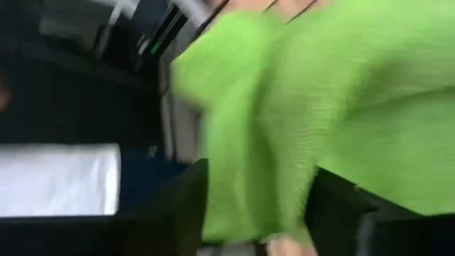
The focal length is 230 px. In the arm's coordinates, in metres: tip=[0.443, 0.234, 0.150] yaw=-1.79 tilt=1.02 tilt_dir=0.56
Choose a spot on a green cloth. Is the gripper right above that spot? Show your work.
Green cloth: pixel (323, 91)
Going straight down, the gripper lands at: (265, 169)
Error right in the image ≈ 0.034 m
Error up in the image ≈ 0.029 m
Image right, in the arm's axes = (cos(yaw), sin(yaw)) = (cos(-1.79), sin(-1.79)) = (-0.217, -0.976)
Image up, in the arm's axes = (-sin(yaw), cos(yaw)) = (0.976, -0.217)
Move = error right × image right + error up × image up = 0.034 × (-0.217, -0.976) + 0.029 × (0.976, -0.217) = (0.021, -0.039) m
New position = tip + move = (0.443, 0.234) + (0.021, -0.039) = (0.464, 0.195) m
Distance to move = √(0.021² + (-0.039)²) = 0.044 m
Lined up (within 0.02 m)? 0.044 ≥ 0.02, so no
